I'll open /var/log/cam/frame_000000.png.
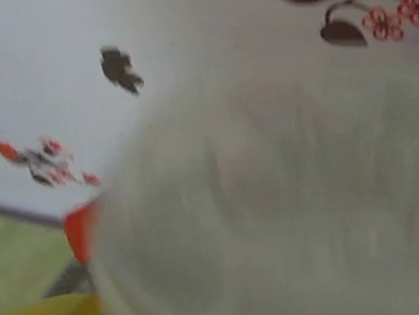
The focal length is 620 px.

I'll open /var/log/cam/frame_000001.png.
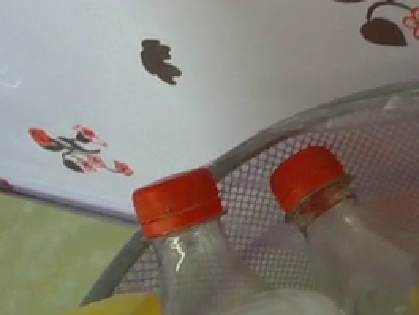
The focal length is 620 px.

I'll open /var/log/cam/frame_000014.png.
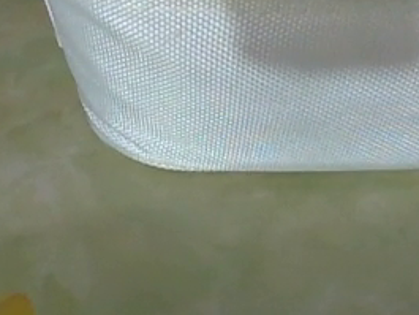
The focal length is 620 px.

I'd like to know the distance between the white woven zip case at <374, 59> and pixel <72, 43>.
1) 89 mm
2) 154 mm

1)

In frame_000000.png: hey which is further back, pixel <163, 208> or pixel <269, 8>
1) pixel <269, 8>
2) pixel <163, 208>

1)

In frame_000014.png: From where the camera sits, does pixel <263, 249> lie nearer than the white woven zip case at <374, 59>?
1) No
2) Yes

1)

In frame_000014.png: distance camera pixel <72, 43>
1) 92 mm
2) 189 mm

2)

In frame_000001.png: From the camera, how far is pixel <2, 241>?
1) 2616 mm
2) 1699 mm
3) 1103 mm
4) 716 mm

4)

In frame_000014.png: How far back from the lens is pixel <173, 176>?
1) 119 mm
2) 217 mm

2)

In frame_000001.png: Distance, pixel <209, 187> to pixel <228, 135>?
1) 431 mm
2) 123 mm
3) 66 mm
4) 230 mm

4)

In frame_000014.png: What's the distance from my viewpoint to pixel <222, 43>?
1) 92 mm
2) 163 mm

2)

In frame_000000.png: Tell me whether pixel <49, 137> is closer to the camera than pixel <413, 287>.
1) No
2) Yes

1)

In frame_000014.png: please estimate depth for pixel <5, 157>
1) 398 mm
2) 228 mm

2)

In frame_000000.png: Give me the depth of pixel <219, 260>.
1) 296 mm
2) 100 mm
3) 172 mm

2)

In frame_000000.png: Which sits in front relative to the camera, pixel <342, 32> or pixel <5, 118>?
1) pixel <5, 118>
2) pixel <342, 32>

2)

